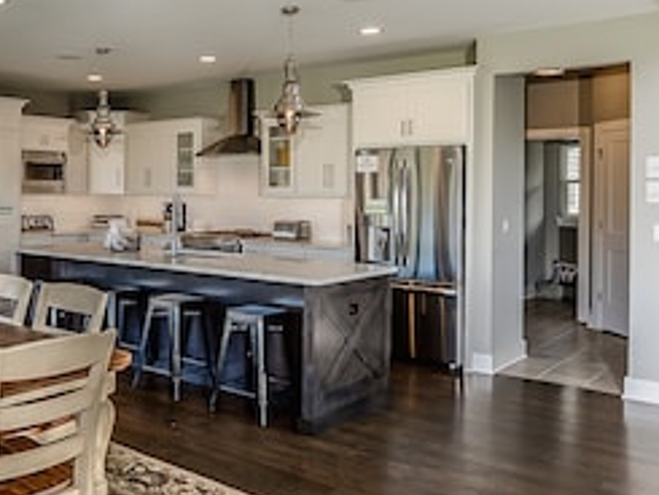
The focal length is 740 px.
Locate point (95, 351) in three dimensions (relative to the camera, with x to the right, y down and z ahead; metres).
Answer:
(-0.72, 0.32, 2.22)

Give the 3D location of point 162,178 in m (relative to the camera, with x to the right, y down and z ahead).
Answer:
(-1.92, -0.78, 8.30)

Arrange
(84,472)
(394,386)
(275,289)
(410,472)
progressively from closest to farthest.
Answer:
(84,472), (410,472), (275,289), (394,386)

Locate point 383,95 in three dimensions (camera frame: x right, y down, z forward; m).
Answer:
(0.40, -1.32, 6.62)

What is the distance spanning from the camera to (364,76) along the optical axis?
7120mm

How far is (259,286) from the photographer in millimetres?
4894

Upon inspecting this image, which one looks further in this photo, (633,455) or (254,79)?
(254,79)

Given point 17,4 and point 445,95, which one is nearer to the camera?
point 17,4

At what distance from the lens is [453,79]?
6283mm

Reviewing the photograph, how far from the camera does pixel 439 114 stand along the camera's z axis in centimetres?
639

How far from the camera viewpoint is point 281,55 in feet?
21.9

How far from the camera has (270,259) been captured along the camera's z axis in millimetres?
5423

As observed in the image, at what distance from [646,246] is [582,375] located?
48.2 inches

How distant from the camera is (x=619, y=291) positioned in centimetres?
842

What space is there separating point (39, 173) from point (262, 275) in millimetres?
4486

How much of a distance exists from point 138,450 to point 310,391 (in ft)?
3.58

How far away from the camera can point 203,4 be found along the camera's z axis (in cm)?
456

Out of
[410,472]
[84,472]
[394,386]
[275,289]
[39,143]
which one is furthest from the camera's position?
[39,143]

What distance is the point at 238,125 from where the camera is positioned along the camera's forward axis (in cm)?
783

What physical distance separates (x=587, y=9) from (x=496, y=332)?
2.53 metres

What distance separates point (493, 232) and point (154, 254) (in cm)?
264

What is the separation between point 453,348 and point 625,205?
9.83ft

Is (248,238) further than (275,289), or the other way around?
(248,238)
